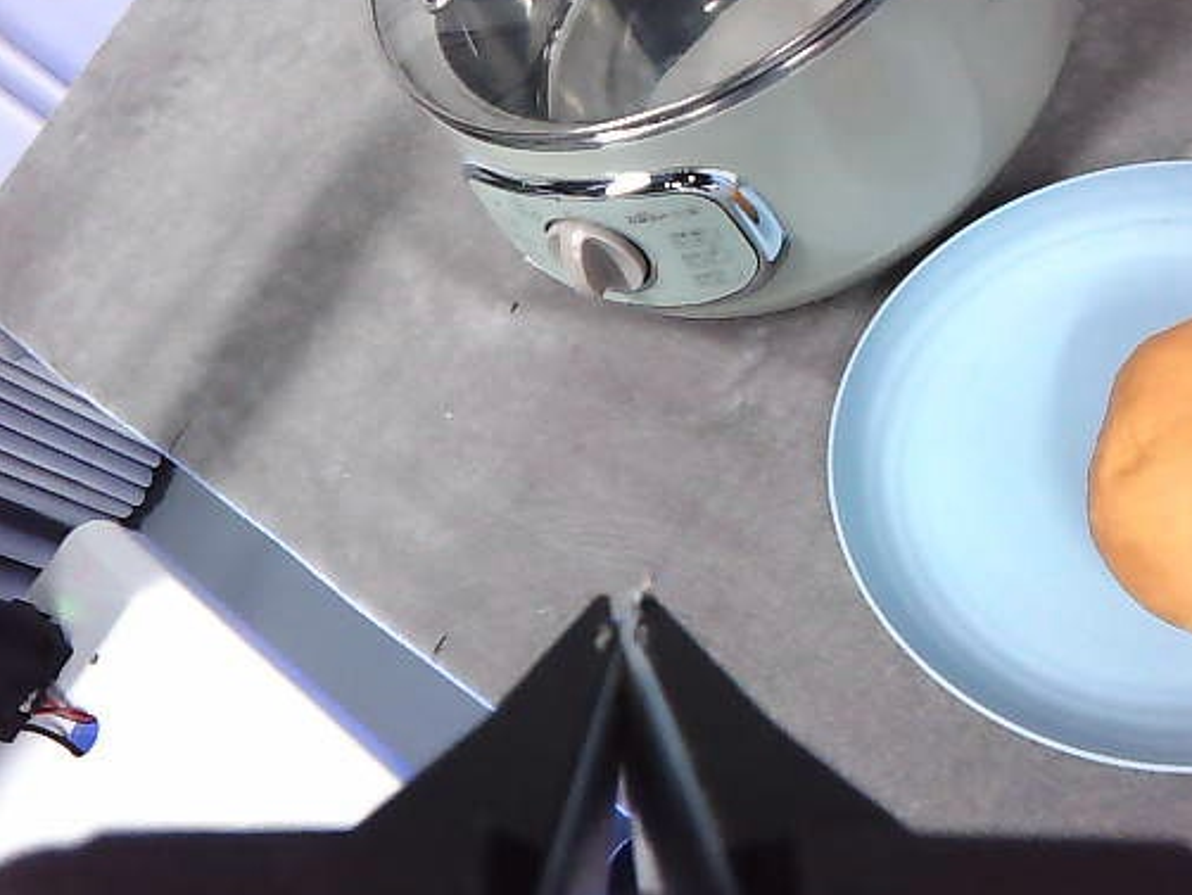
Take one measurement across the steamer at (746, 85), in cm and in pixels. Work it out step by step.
Physical size: about 23.8 cm
Edges: (402, 85), (1053, 85)
Apparent size = 1053 - 402 = 651 px
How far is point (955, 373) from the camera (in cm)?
39.4
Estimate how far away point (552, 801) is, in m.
0.083
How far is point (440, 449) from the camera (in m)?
0.498
